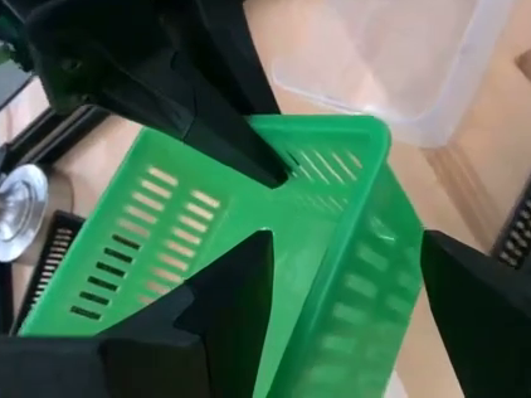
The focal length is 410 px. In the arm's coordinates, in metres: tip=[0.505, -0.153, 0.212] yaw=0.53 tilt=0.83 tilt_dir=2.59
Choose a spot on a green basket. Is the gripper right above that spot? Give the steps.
Green basket: pixel (351, 328)
Going straight down, the gripper lands at: (354, 246)
Offset right in the picture ≈ 0.000 m
Offset up in the picture ≈ -0.020 m
Picture right, in the arm's axes = (cos(yaw), sin(yaw)) = (cos(0.53), sin(0.53)) = (0.863, 0.506)
Picture up, in the arm's axes = (-sin(yaw), cos(yaw)) = (-0.506, 0.863)
Move = offset right * picture right + offset up * picture up = 0.000 * (0.863, 0.506) + (-0.020) * (-0.506, 0.863) = (0.010, -0.017) m
Target = tip + move = (0.505, -0.153) + (0.010, -0.017) = (0.515, -0.170) m
Length of the move = sqrt(0.010^2 + (-0.017)^2) = 0.01972 m
Lined up (within 0.02 m)? 0.01972 < 0.02, so yes
